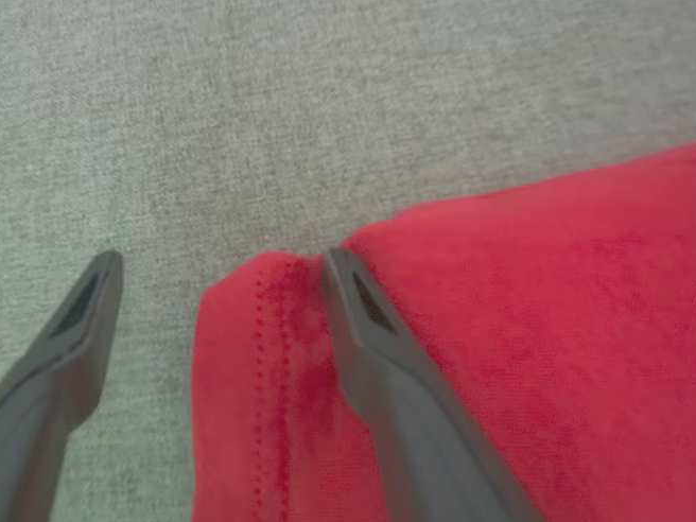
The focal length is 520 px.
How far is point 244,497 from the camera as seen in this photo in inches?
3.85

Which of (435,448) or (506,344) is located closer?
(435,448)

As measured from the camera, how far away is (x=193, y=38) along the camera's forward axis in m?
0.117

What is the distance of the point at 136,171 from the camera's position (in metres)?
0.109

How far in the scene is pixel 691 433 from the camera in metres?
0.107

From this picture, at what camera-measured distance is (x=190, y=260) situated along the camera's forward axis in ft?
0.349

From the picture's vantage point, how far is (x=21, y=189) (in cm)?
10.7

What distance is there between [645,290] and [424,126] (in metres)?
0.052

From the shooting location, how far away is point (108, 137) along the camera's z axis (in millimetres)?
111

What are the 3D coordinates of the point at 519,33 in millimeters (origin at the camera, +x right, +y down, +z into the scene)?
(36, -50, 122)

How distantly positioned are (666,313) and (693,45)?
58 mm

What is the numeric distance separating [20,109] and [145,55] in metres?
0.034

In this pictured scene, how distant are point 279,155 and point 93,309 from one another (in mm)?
52

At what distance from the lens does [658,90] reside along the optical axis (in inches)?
4.77

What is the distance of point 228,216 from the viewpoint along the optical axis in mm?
109

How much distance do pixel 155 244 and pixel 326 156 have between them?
0.042m

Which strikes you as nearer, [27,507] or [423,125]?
[27,507]

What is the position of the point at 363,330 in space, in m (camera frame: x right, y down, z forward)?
(0.002, 0.012, 0.090)

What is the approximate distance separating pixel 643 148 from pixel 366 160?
55mm

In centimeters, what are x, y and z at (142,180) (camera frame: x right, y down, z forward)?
(-4.6, -1.8, 10.9)
